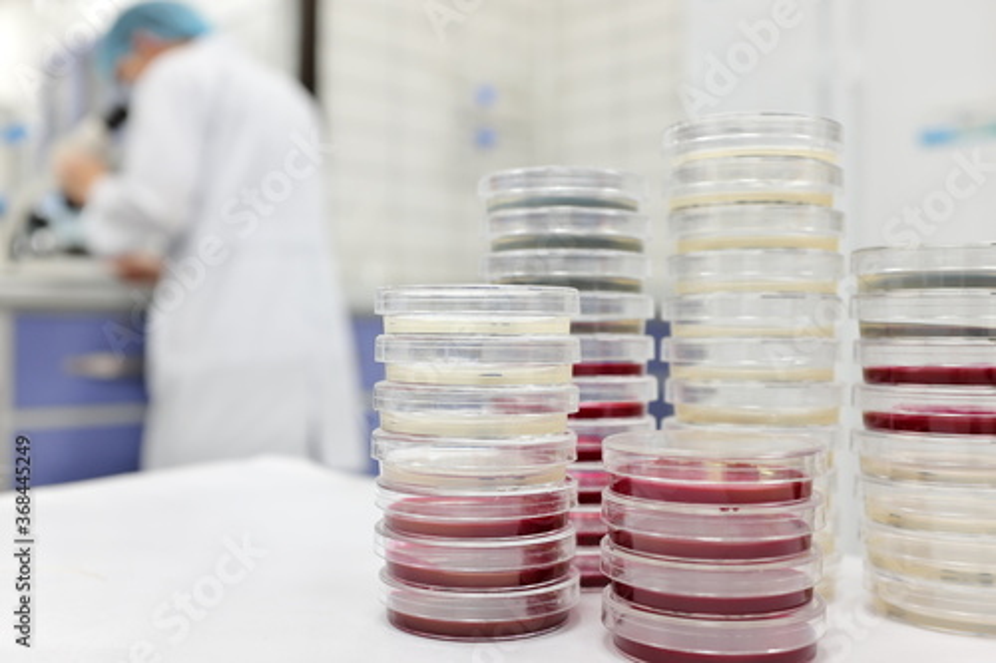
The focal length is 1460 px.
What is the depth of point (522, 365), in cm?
66.9
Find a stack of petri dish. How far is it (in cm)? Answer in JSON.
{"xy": [757, 277], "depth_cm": 70.3}
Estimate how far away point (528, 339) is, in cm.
66.8
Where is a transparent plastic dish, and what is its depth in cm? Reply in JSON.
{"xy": [714, 634], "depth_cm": 63.0}
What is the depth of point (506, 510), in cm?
66.6
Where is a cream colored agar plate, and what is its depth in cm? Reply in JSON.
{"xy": [475, 425], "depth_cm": 66.4}
